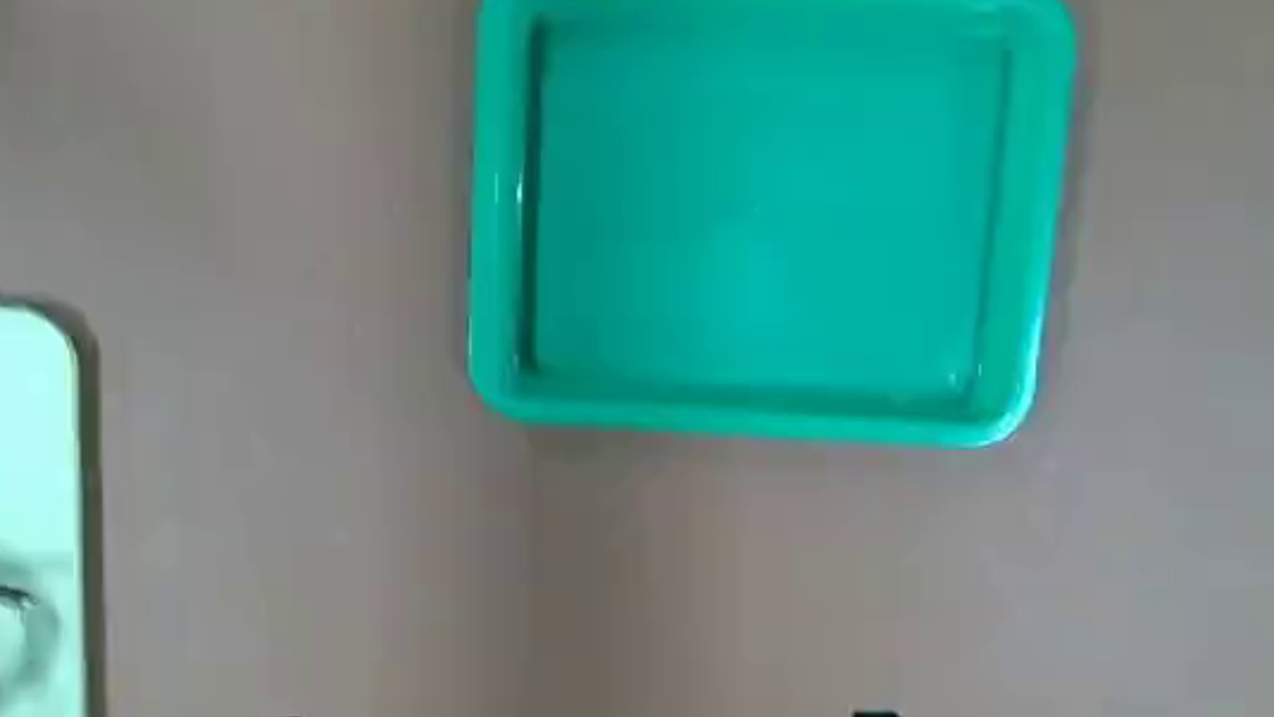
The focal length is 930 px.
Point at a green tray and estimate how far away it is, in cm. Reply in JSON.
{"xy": [767, 194], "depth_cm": 55.1}
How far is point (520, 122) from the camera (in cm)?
53.6
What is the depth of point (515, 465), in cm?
58.3
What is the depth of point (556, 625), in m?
0.597
